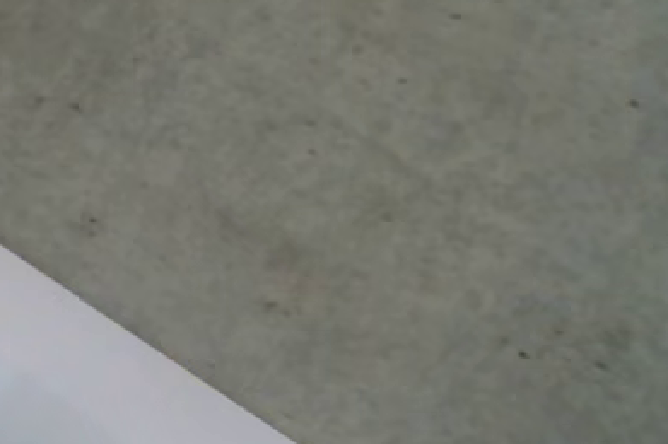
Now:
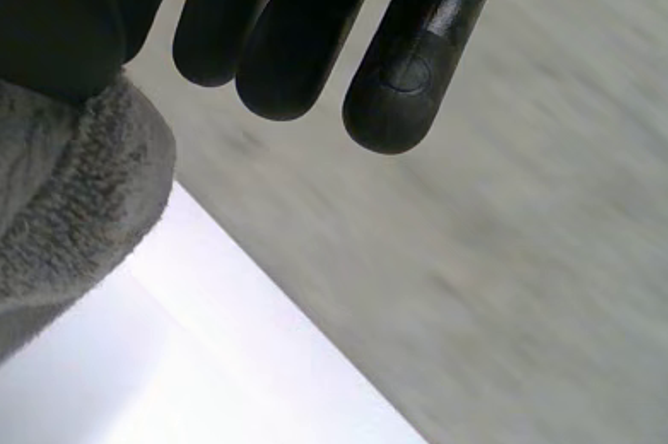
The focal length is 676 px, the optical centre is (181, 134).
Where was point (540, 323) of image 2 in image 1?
[351, 319]
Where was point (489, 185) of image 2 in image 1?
[288, 220]
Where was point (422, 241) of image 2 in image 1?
[249, 276]
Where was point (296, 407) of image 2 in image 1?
[171, 439]
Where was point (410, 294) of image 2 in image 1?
[250, 321]
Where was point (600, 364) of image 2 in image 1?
[400, 339]
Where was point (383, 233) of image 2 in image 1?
[218, 276]
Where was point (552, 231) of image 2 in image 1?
[342, 245]
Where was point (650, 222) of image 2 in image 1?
[406, 223]
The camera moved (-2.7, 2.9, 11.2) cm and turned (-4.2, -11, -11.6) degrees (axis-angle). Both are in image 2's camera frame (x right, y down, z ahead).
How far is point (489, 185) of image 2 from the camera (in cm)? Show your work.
Match in image 1: (288, 220)
Lens distortion: small
With the camera's turn undone = (288, 220) rotated by (4.2, 11, 11.6) degrees = (409, 207)
Parallax in x = 409 − 489 = -80 px
Pixels from centre = 409 − 181 = 228 px
Depth = (focal length × move right − pixels from centre × move ahead) / parallax = (676 × (-2.7) − 228 × 11.2) / (-80) = (-1825.2 − 2553.6) / (-80) = -4378.8 / (-80) = 54.7 cm
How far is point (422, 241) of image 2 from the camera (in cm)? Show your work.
Match in image 1: (249, 276)
Lens distortion: small
With the camera's turn undone = (249, 276) rotated by (4.2, 11, 11.6) degrees = (355, 253)
Parallax in x = 355 − 422 = -67 px
Pixels from centre = 355 − 181 = 174 px
Depth = (focal length × move right − pixels from centre × move ahead) / parallax = (676 × (-2.7) − 174 × 11.2) / (-67) = (-1825.2 − 1948.8) / (-67) = -3774 / (-67) = 56.3 cm
